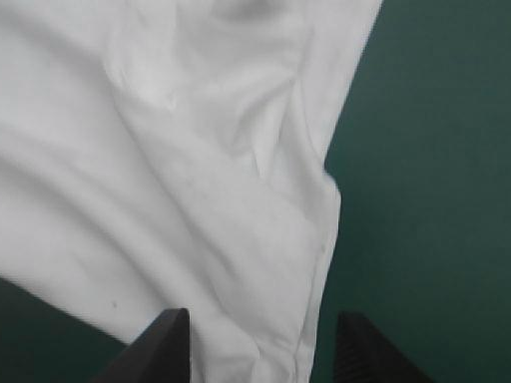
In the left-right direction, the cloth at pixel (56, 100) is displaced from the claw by 10.7 cm left.
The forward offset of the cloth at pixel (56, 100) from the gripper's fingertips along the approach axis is 16.2 cm.
